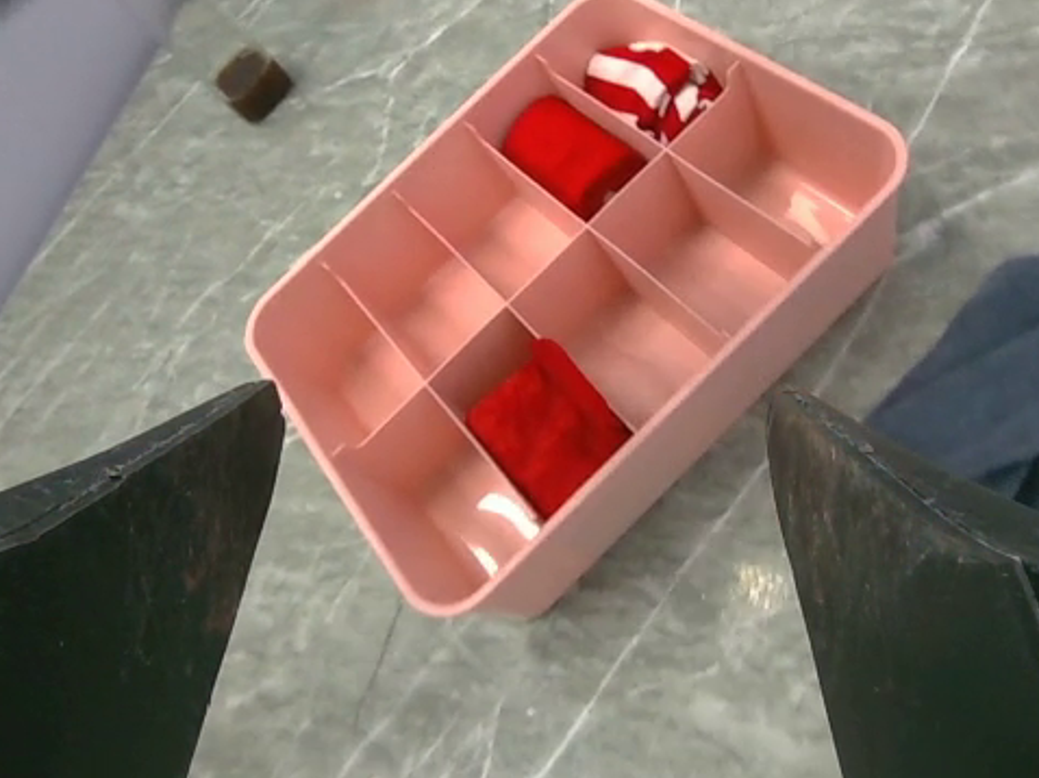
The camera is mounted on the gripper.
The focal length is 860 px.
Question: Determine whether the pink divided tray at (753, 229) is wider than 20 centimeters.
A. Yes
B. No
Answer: A.

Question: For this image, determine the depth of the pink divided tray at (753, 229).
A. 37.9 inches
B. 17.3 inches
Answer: B.

